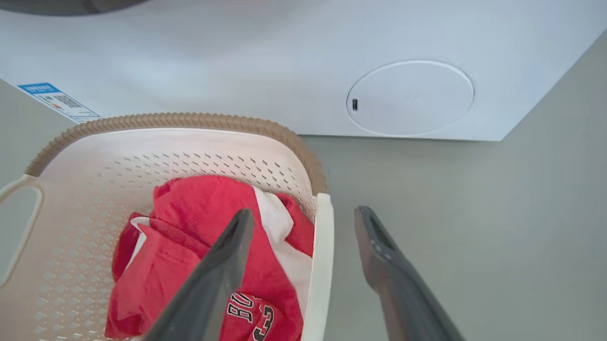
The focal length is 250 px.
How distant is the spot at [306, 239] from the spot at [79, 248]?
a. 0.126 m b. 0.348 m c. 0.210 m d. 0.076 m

c

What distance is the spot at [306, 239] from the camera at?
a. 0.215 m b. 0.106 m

a

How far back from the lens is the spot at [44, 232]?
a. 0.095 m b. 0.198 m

b

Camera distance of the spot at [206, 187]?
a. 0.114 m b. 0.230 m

b

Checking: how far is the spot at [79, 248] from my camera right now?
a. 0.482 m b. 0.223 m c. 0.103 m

b

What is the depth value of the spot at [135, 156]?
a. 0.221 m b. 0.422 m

a

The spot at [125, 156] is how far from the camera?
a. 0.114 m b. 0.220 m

b

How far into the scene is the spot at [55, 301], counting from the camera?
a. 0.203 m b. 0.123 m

a

